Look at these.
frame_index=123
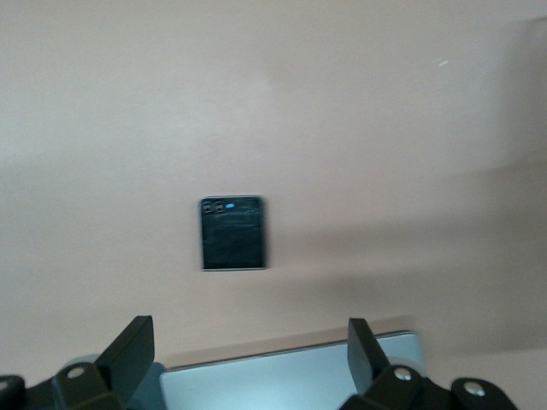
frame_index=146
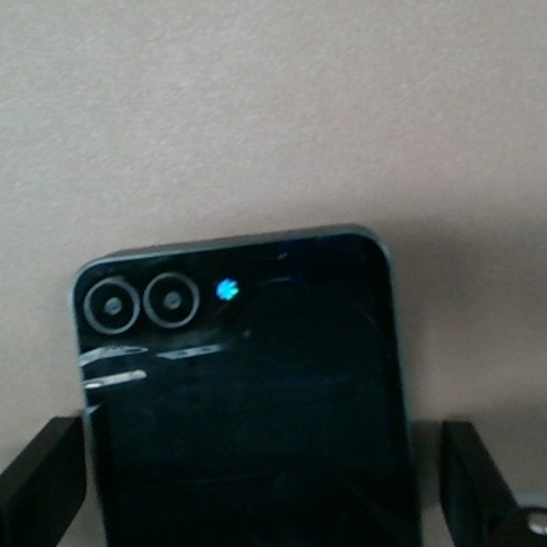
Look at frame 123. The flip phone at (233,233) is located 210 mm from the end effector's fingertips.
